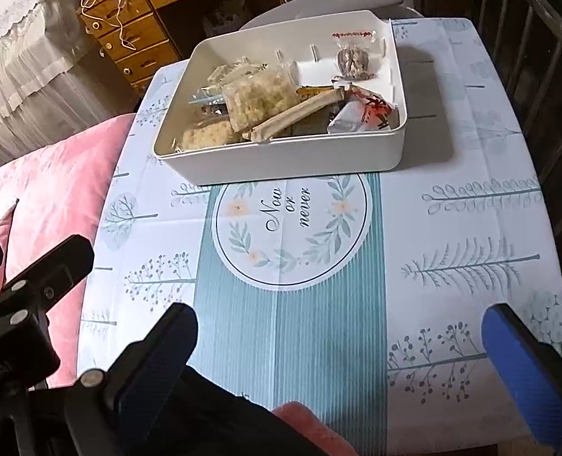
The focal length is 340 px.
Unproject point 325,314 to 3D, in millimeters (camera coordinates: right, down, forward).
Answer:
(47, 94, 361)

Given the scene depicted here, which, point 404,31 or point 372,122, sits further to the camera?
point 404,31

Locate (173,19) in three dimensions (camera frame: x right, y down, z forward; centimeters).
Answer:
(-51.7, -89.9, 124.6)

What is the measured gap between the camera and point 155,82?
2.159 ft

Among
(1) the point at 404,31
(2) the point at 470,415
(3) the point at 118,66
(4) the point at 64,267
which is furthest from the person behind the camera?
(3) the point at 118,66

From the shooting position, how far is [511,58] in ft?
1.871

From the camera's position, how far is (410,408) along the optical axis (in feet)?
0.964

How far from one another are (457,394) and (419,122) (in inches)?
13.71

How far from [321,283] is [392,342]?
10.3cm

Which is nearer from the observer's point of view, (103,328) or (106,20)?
(103,328)

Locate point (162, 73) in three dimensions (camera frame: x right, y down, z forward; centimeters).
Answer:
(-27.4, -32.9, 66.3)

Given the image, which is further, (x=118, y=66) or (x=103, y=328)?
(x=118, y=66)

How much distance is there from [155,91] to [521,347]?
732mm

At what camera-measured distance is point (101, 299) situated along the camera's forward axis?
468 mm

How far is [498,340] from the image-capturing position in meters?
0.090

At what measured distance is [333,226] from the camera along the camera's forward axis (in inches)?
15.73

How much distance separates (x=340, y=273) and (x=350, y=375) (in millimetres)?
114

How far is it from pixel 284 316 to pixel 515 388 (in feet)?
1.016

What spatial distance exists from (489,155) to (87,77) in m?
1.666

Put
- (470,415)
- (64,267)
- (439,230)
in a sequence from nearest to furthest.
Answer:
(64,267), (470,415), (439,230)

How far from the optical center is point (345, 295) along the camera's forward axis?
1.189ft

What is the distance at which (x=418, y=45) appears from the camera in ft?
1.575

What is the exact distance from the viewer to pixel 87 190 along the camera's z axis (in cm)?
77.3
